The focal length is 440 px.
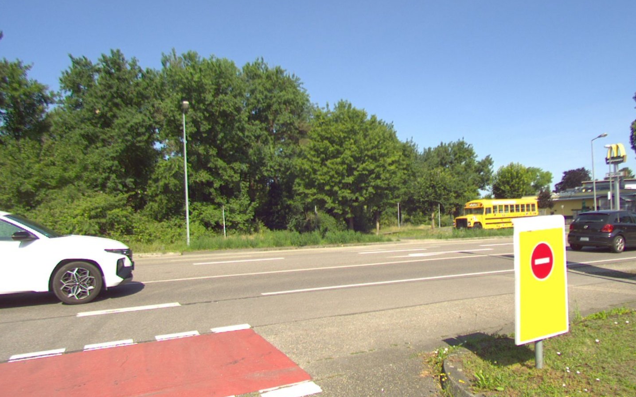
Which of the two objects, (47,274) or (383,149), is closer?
(47,274)

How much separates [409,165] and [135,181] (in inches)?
880

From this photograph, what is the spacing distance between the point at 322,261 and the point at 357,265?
1.53 meters

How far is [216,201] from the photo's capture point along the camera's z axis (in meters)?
33.6

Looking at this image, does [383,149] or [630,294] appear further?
[383,149]

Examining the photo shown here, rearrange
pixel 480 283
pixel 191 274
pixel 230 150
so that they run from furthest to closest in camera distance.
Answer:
pixel 230 150 > pixel 191 274 > pixel 480 283

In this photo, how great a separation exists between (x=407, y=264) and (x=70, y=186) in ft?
77.7

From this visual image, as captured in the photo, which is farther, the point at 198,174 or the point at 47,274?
the point at 198,174

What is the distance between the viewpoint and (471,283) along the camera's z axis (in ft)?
26.6

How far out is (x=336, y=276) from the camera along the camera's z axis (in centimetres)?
924

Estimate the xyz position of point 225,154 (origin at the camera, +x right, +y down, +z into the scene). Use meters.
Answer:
(-7.27, -3.37, 35.23)

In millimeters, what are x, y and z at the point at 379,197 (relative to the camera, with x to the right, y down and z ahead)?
(4518, -93, 32322)

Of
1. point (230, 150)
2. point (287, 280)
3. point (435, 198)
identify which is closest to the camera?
point (287, 280)

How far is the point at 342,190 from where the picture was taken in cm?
2885

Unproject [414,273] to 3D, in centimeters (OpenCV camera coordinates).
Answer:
(215, 162, 971)

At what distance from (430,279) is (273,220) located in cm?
3332

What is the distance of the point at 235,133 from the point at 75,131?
12.1 m

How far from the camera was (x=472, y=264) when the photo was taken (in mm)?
11028

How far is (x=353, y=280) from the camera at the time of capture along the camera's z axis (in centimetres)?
872

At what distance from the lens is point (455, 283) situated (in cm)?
804

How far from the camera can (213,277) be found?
9501mm

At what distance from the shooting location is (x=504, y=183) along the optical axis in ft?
137

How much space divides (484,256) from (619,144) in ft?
138
